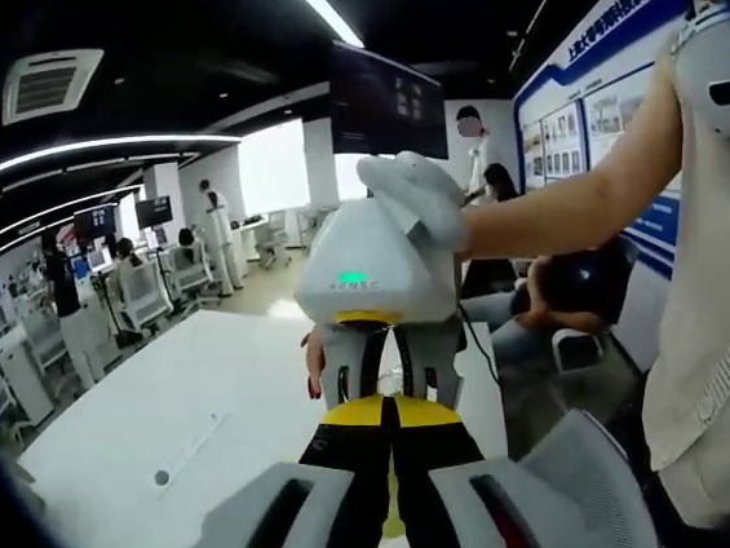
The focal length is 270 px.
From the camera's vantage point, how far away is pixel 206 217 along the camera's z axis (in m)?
3.078

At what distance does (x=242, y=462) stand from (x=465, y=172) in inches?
180.51

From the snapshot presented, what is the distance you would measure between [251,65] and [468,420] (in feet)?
12.764

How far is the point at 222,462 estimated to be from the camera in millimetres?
378

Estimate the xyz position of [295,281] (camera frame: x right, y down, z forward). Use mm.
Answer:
(-968, 100, 3709)

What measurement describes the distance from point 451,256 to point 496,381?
518 mm

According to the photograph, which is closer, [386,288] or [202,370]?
[386,288]

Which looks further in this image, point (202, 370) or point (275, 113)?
point (275, 113)

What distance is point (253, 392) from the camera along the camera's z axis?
58.2cm

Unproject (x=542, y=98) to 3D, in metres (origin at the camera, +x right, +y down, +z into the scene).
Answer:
(2.070, -2.110, 2.258)

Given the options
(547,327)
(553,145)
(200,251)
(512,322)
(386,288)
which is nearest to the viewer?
(386,288)

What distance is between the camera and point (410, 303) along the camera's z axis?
0.338ft

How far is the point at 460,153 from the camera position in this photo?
156.87 inches

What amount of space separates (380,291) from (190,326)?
113.6 cm

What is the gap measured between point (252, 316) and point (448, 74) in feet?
12.845

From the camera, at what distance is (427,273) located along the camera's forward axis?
0.338ft

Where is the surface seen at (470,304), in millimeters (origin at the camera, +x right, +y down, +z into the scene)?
(542, 159, 1327)

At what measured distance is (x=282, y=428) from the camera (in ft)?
1.553

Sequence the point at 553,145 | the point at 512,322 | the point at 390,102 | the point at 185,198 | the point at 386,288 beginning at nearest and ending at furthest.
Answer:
1. the point at 386,288
2. the point at 390,102
3. the point at 512,322
4. the point at 553,145
5. the point at 185,198

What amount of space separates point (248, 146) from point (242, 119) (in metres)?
1.027

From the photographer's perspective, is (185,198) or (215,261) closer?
(215,261)

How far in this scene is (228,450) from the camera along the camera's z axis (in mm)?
408

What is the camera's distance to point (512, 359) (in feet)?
3.257
